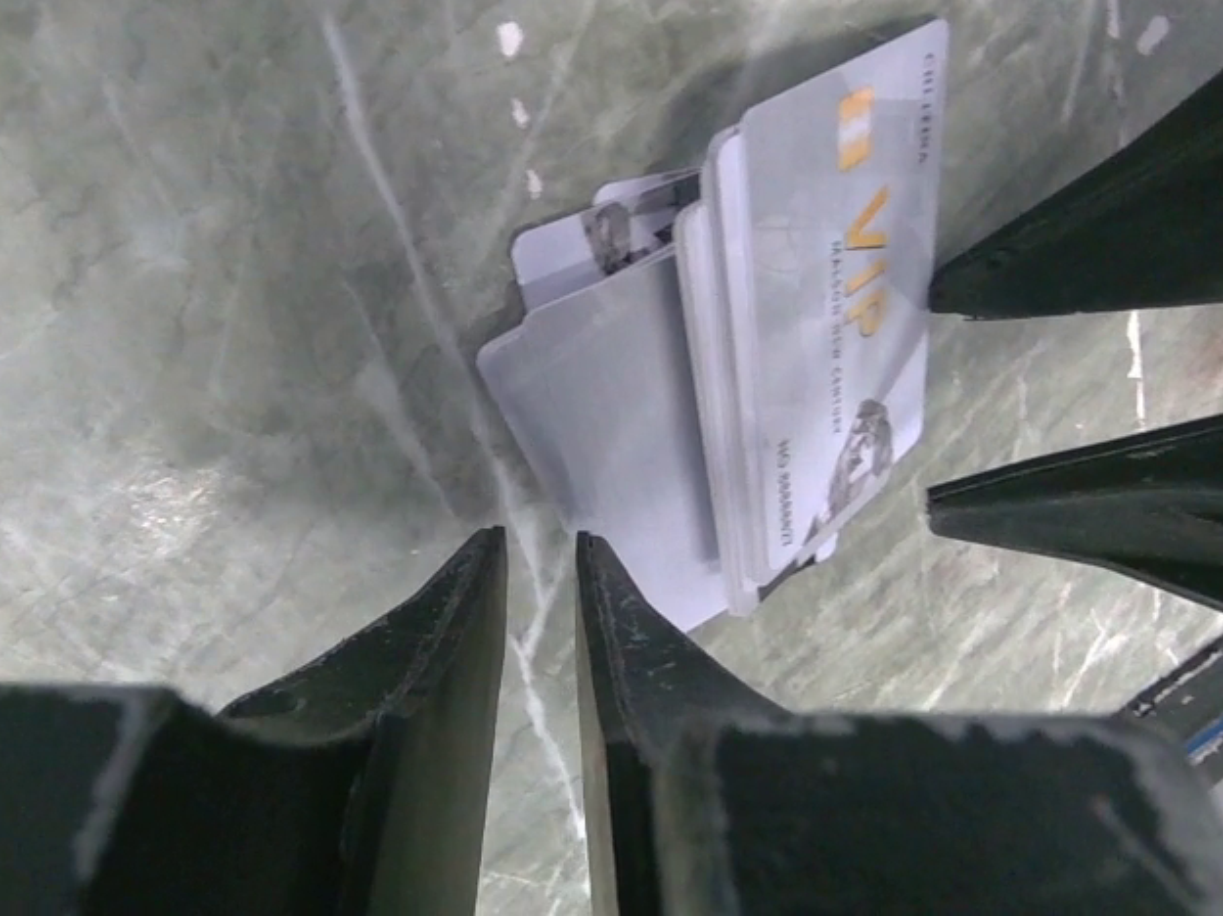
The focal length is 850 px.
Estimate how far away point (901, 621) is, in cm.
22.9
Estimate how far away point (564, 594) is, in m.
0.177
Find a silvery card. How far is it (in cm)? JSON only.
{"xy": [834, 157], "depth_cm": 13.2}
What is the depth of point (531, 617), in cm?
17.7
